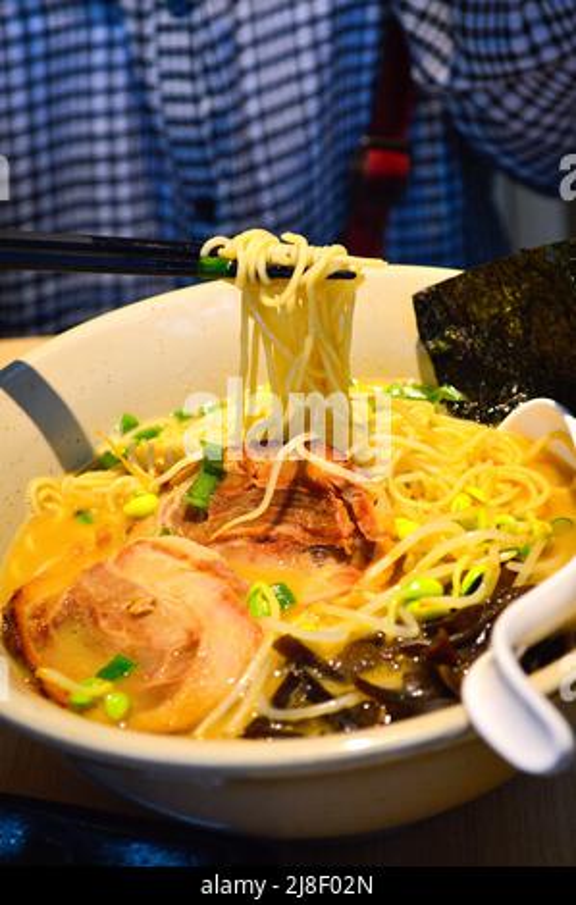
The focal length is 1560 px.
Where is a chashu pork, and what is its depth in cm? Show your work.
Location: (147, 628)
Opposite edges: (12, 622), (261, 636)
Apparent span = sqrt((261 - 12)^2 + (636 - 622)^2) = 249 px
True span: about 8.0 cm
Depth = focal length * true span / apparent span = 1560 * 8.0 / 249 = 50.1 cm
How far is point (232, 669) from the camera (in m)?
0.488
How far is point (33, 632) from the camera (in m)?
0.508
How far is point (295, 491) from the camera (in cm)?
55.1
